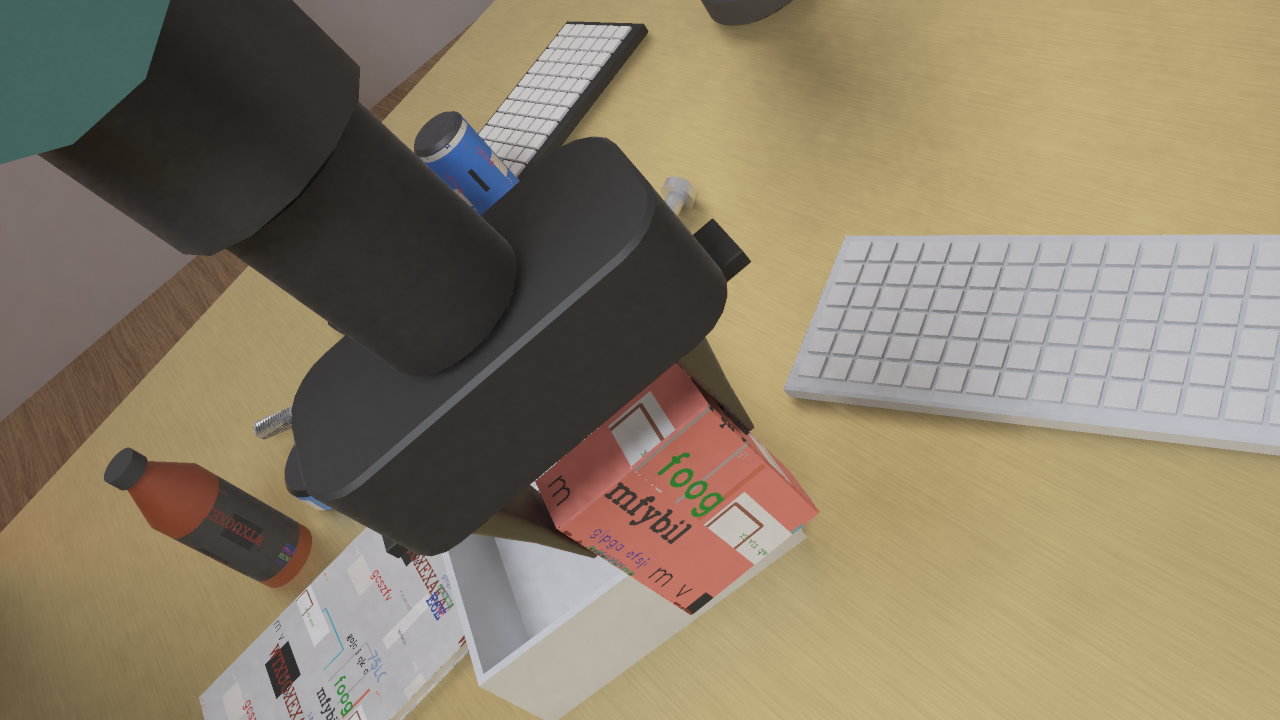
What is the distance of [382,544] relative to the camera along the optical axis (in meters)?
0.784

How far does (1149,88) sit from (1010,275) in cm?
17.5

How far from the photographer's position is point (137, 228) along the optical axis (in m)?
3.378

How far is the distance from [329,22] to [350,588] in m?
2.872

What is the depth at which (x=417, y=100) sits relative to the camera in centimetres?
123.4

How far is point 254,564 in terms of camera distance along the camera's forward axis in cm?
80.9

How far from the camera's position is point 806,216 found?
0.754 meters

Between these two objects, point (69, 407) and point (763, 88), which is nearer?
point (763, 88)

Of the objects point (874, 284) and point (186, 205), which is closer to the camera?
point (186, 205)

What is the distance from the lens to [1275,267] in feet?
1.716

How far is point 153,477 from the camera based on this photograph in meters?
0.748

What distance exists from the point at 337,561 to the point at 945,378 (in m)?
0.503

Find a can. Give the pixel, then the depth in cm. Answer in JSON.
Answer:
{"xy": [463, 160], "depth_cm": 85.7}

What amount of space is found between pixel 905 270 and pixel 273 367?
697 mm

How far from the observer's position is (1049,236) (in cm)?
61.1

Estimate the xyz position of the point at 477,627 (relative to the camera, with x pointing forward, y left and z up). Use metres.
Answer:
(0.606, 0.100, -0.165)

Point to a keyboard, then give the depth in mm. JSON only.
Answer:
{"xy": [1057, 333], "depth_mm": 567}

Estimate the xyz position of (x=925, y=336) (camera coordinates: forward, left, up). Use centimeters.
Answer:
(61.7, -17.9, 1.5)

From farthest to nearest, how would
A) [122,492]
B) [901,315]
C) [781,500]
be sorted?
[122,492] > [901,315] > [781,500]
